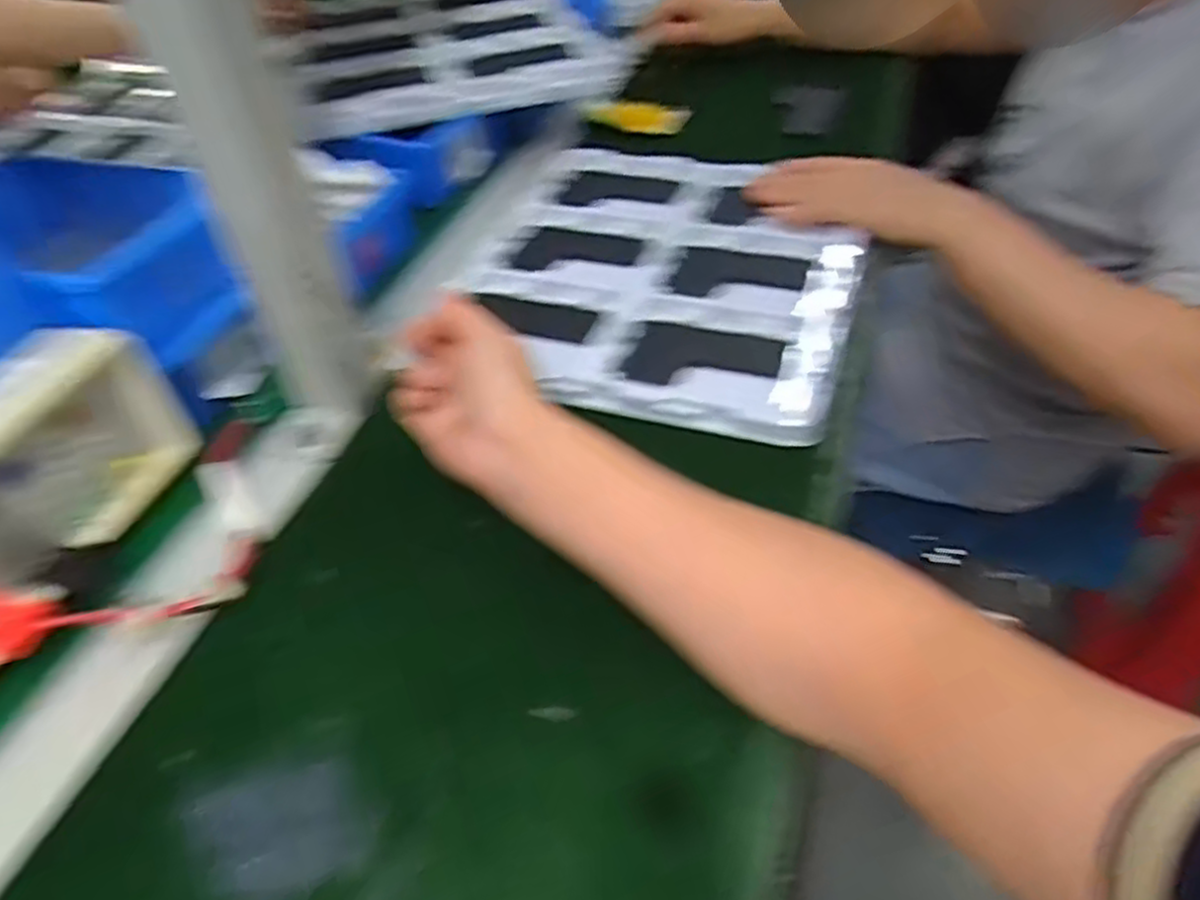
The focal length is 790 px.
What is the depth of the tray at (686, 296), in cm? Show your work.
Opposite edges: (460, 274), (845, 348)
Real size ≈ 29.5 cm
Apparent size = √((845 - 460)² + (348 - 274)²) = 392 px
Distance = focal length × real size / apparent size = 790 × 29.5 / 392 = 59.5 cm
